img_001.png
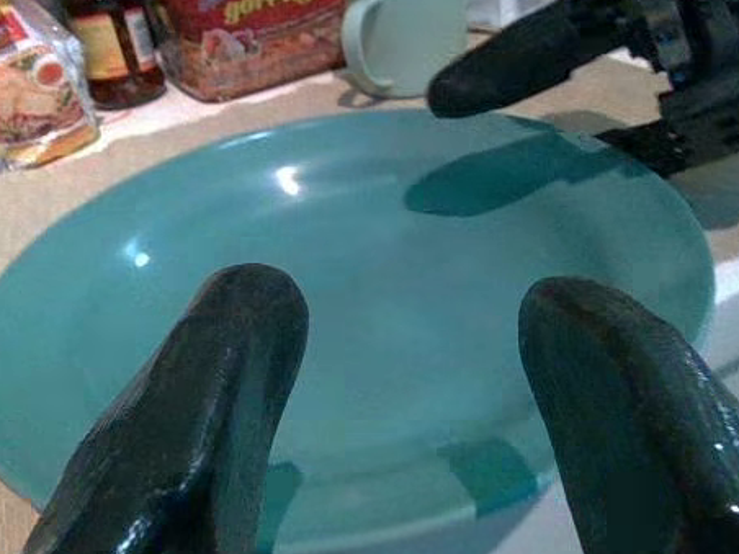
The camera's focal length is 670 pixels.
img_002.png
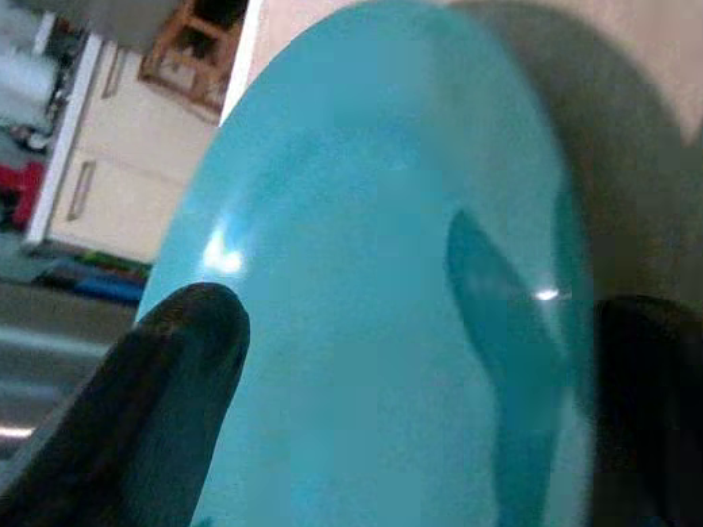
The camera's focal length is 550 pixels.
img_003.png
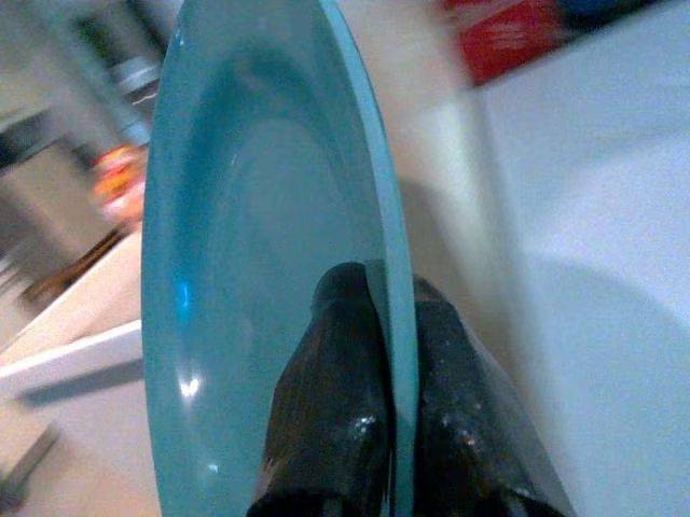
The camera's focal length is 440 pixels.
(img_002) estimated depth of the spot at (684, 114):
0.10 metres
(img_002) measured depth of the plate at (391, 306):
0.14 metres
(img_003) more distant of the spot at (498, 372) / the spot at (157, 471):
The spot at (157, 471)
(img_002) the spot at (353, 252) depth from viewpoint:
0.16 metres
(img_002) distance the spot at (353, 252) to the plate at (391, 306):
0.03 metres
